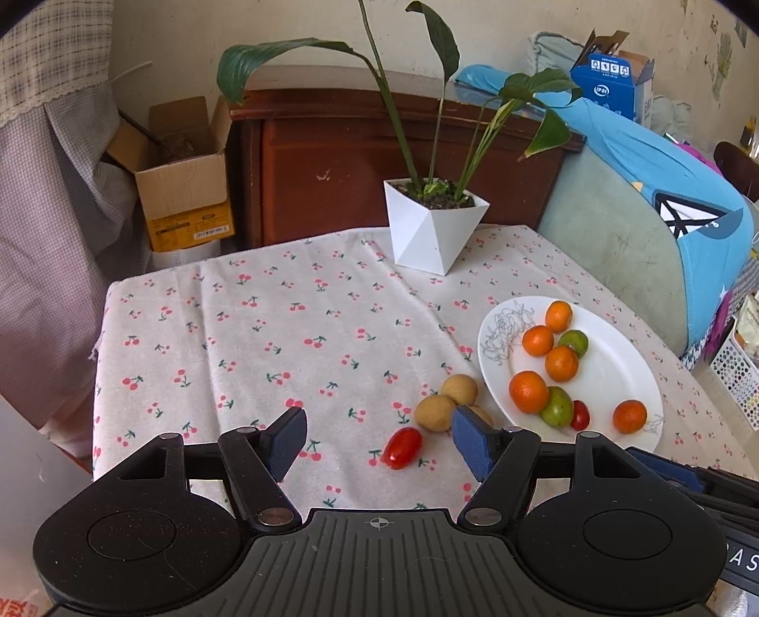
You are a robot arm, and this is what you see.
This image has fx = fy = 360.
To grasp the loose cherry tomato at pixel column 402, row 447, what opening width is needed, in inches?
0.8 in
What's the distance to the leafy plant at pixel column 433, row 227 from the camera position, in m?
0.327 m
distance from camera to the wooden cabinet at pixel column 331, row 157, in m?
0.329 m
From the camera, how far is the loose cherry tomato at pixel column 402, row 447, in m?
0.210 m
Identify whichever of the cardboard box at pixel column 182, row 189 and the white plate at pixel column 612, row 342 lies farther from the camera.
the cardboard box
